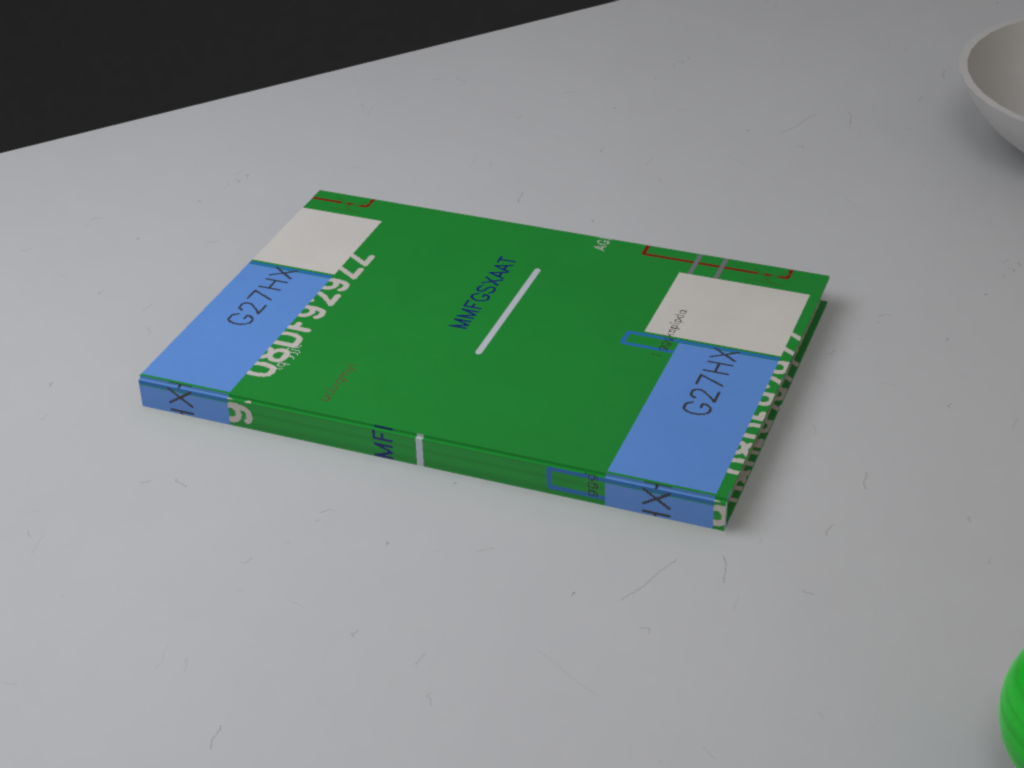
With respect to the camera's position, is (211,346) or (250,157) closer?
(211,346)

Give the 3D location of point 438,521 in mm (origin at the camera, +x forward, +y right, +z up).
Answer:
(494, -20, -37)

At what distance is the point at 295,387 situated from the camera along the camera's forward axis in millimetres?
530

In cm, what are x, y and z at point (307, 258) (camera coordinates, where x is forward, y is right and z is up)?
(59.1, -6.6, 4.0)

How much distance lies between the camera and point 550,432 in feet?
1.670

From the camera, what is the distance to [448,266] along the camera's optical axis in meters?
0.585

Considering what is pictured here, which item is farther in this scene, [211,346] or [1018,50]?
[1018,50]

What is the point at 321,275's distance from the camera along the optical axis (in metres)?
0.582

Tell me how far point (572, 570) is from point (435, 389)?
0.079 metres

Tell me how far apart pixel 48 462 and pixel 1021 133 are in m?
0.340

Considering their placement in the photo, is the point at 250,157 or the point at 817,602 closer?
the point at 817,602

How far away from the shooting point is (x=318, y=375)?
53.5cm

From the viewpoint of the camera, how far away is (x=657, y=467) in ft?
1.622

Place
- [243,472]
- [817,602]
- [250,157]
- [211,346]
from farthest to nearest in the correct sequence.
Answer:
[250,157], [211,346], [243,472], [817,602]

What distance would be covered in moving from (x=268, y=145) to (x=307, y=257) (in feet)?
0.343

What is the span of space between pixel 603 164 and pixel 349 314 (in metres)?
0.143

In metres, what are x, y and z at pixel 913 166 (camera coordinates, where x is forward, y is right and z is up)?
(0.657, 0.144, 0.078)

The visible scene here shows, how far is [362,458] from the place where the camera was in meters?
0.518

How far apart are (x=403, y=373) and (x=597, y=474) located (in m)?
0.073

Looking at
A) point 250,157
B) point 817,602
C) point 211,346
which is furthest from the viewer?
point 250,157

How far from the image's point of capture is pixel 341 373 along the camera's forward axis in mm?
536

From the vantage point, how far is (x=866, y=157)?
2.176 feet

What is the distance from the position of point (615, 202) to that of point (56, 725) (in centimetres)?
29.0
